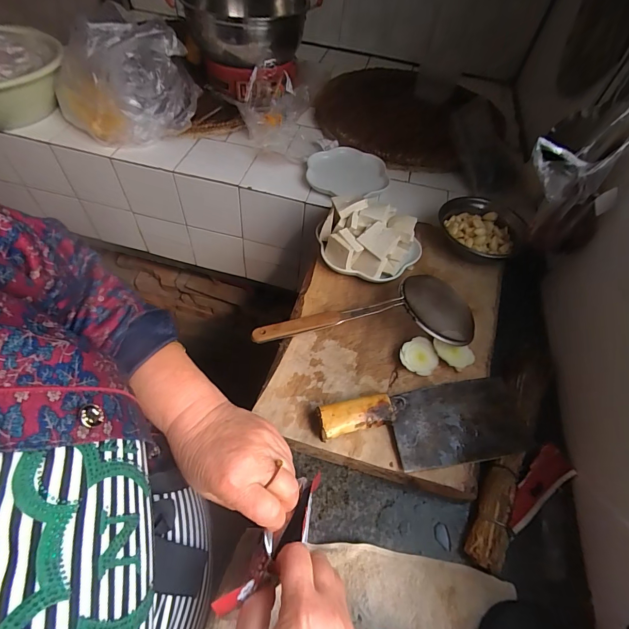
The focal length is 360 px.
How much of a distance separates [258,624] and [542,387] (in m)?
0.511

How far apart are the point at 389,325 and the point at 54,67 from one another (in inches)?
36.37

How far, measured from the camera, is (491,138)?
101.2cm

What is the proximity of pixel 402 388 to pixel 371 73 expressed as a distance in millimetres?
1115

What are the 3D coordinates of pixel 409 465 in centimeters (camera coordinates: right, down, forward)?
(11.7, 18.7, 44.8)

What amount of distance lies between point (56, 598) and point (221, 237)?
2.740ft

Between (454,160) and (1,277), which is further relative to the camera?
(454,160)

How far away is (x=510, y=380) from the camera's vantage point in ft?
1.816

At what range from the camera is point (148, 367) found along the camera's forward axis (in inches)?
12.05

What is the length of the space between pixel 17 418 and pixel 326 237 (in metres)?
0.529

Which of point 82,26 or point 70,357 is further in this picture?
point 82,26

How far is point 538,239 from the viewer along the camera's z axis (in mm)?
620

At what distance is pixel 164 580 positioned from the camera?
262mm

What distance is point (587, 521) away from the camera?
0.473 m

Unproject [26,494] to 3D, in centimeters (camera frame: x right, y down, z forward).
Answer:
(-14.2, 8.9, 17.7)

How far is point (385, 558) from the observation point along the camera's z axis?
425mm

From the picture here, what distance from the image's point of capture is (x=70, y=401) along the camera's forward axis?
8.01 inches

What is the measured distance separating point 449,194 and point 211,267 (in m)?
0.655

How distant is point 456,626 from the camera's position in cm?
39.0

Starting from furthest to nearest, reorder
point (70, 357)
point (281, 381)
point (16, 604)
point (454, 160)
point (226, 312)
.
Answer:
point (226, 312) → point (454, 160) → point (281, 381) → point (70, 357) → point (16, 604)

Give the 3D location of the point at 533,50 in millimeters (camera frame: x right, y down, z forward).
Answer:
(758, -914, 1262)

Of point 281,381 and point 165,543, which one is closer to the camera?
point 165,543

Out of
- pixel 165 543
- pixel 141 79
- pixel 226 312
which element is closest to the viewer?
pixel 165 543
